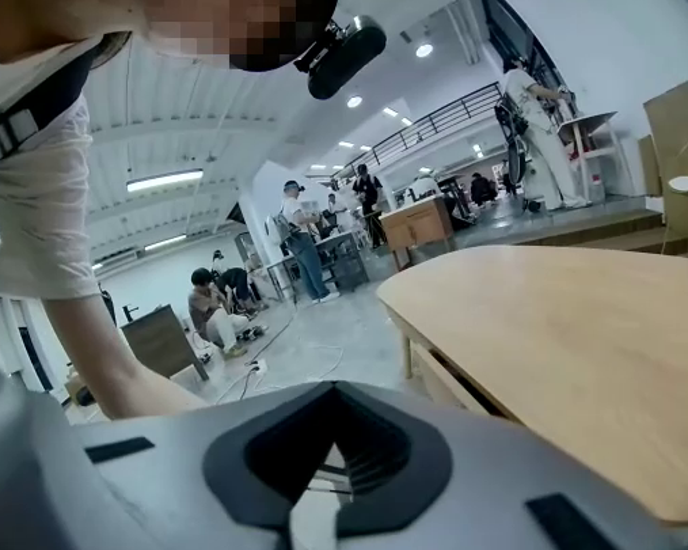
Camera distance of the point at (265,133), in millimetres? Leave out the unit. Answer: 2704
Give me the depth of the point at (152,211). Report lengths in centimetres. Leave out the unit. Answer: 319.7
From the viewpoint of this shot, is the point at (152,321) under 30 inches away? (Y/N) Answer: N.
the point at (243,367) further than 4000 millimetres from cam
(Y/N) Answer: N.
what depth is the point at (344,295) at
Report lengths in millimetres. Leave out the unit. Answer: 2724
